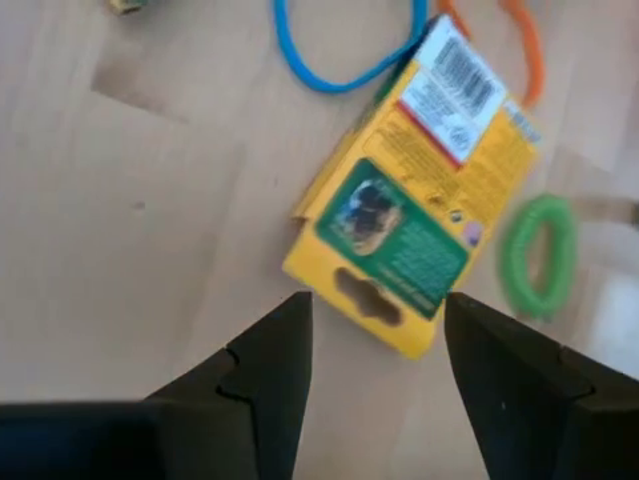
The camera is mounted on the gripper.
The estimated depth of the wooden table at column 81, row 268 from the camera is 130 mm.
From the lens, the spot at pixel column 450, row 378 is about 187 mm away.
Looking through the camera, the spot at pixel column 144, row 334 is about 138 mm away.
Measured from the camera, the spot at pixel column 549, row 363 is 68 mm away.
A string stretched from the spot at pixel column 593, row 86 to the wooden table at column 81, row 268 would measure 238 mm.
